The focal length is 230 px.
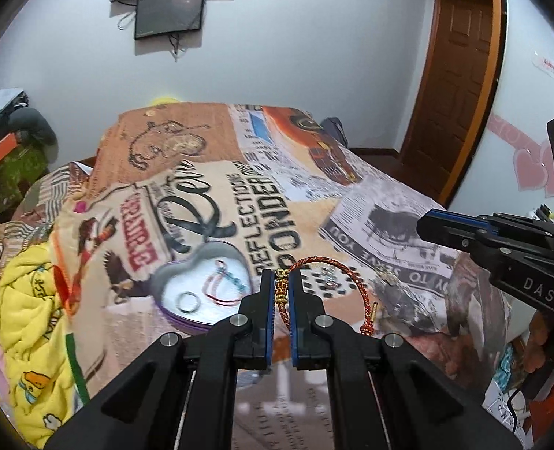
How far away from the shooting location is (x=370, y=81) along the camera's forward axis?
4.797 ft

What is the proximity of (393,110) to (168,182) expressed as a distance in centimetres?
213.4

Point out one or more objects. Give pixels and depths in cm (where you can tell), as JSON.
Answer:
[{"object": "heart-shaped tin", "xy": [194, 274], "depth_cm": 21.2}, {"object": "red-gold braided cord bracelet", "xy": [333, 274]}, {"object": "silver ring", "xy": [189, 301]}]

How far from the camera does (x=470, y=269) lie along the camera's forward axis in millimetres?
232

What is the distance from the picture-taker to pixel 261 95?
1326 millimetres

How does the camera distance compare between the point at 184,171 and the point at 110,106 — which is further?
the point at 110,106

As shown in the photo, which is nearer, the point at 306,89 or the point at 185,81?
the point at 185,81

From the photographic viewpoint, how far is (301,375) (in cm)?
16.7

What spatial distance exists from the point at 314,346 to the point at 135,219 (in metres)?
0.301

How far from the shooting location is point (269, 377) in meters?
0.162

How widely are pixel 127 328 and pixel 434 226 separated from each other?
29.5 centimetres

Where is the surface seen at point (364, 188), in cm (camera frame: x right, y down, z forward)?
(17.5, -7.3, 42.5)

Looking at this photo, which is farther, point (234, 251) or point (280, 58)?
point (280, 58)

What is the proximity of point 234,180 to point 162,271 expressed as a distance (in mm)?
201

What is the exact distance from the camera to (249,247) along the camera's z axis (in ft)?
0.906

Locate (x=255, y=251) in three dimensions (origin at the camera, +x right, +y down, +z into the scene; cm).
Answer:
(-2.6, 3.2, 27.3)

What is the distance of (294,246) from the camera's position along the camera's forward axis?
28.8 cm

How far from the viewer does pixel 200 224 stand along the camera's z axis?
28.1cm
